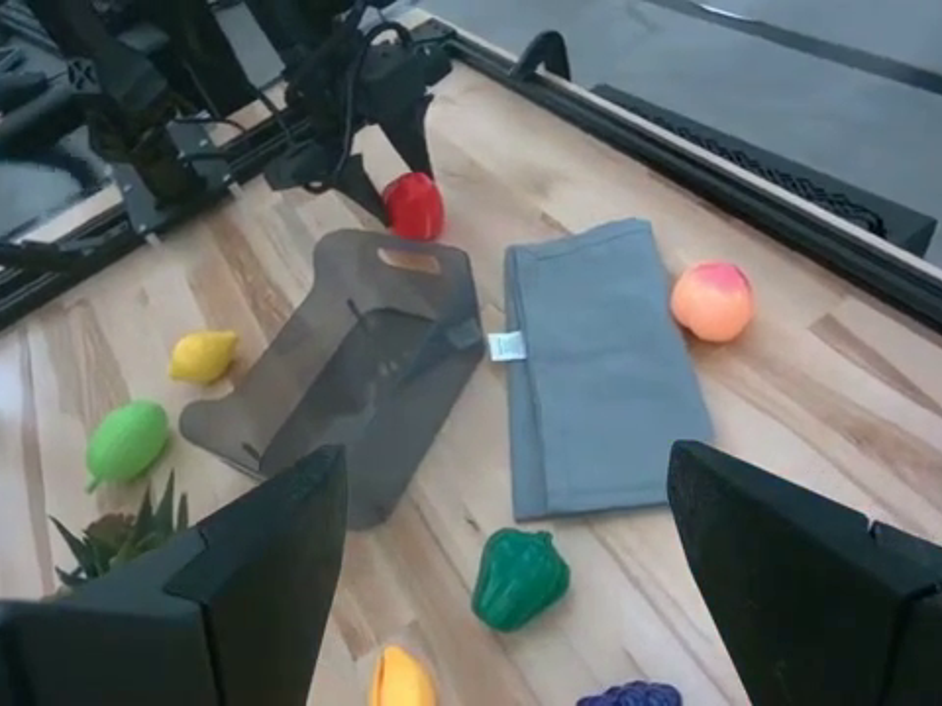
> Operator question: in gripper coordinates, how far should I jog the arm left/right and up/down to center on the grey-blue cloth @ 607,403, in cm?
Right by 9.1 centimetres and down by 11.8 centimetres.
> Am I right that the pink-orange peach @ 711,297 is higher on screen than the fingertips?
Yes.
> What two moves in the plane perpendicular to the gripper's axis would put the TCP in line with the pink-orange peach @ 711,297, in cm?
Right by 15.6 centimetres and down by 5.2 centimetres.
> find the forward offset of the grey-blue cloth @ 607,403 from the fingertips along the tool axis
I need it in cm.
27.9 centimetres.
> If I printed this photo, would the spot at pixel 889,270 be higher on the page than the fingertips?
Yes.
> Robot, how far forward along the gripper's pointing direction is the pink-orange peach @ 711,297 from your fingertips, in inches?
11.7 inches.
